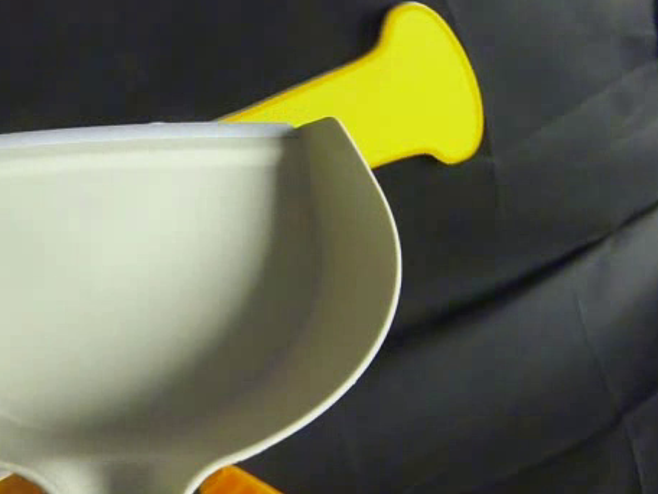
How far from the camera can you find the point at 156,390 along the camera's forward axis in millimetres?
140

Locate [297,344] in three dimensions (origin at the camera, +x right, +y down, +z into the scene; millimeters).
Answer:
(-10, 38, 161)

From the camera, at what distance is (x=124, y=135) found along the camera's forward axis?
15.6cm

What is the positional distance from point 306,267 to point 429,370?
43.8 centimetres

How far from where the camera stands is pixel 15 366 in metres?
0.124

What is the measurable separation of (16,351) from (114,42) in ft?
0.797

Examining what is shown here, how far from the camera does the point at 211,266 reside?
0.158 m

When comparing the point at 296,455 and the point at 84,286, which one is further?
the point at 296,455

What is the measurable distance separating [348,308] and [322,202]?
0.048 m

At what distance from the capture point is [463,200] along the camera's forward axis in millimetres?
425

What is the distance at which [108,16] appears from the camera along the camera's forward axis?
0.242 m

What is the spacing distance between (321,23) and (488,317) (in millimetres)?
417

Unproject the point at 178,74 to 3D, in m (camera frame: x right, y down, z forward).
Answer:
(-0.096, -0.138, 0.291)

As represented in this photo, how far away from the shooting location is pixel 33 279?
0.438ft

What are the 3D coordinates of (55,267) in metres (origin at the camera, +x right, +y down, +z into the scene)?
(-0.092, 0.008, 0.137)

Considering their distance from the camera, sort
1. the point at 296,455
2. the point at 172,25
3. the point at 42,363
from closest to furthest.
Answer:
the point at 42,363, the point at 172,25, the point at 296,455

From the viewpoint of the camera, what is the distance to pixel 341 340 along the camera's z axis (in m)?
0.153

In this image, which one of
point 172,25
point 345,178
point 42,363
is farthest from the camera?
point 172,25

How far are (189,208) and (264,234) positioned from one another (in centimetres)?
3.0

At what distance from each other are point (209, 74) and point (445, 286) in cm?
34.4

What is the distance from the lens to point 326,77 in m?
0.315

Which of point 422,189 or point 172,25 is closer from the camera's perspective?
point 172,25

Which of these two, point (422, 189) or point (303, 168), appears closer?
point (303, 168)
